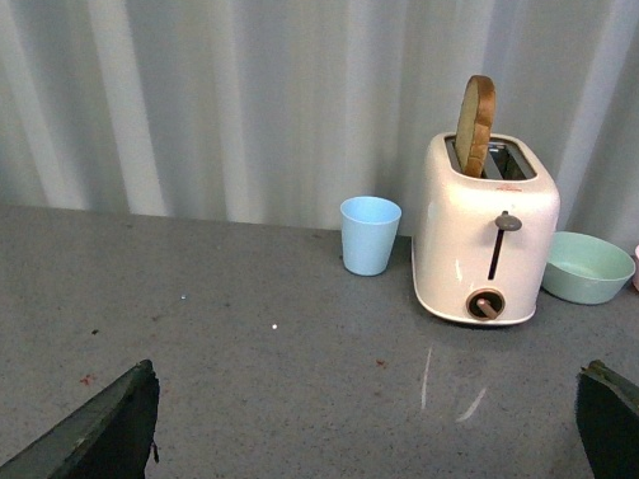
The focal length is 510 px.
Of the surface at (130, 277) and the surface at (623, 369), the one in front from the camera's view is the surface at (623, 369).
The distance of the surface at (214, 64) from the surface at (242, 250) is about 246 millimetres.
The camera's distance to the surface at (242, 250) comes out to 705 millimetres.
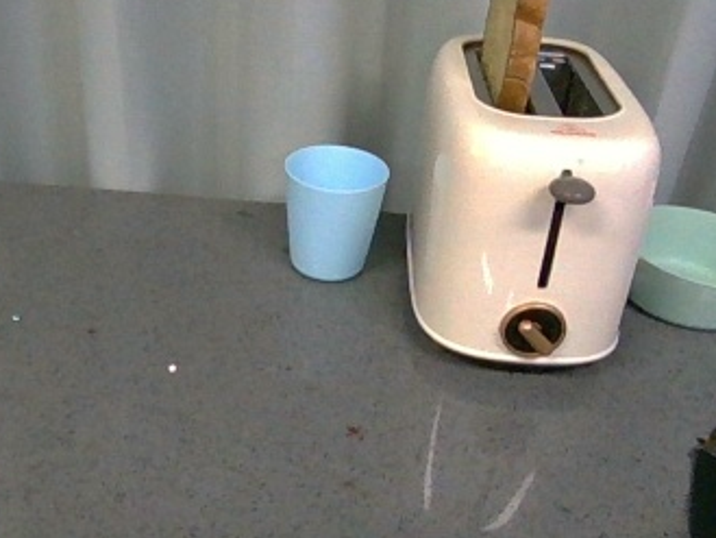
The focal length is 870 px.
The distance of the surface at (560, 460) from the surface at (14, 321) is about 364 millimetres.
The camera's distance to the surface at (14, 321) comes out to 575 millimetres.
